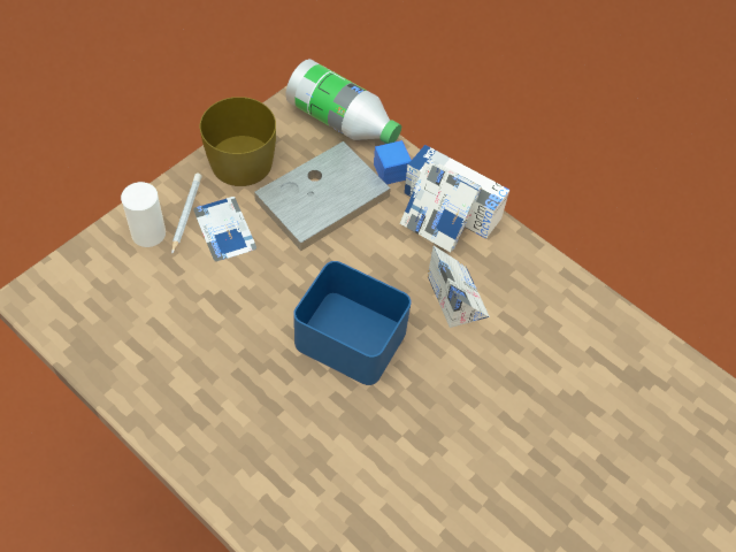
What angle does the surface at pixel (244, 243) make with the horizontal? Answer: about 0 degrees
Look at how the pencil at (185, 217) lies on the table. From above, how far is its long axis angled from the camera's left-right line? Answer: about 81 degrees
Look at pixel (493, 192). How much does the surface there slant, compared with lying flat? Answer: about 0 degrees
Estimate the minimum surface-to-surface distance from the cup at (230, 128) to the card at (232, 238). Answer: about 1.7 centimetres
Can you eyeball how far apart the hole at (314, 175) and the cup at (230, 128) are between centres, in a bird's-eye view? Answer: about 10.0 centimetres
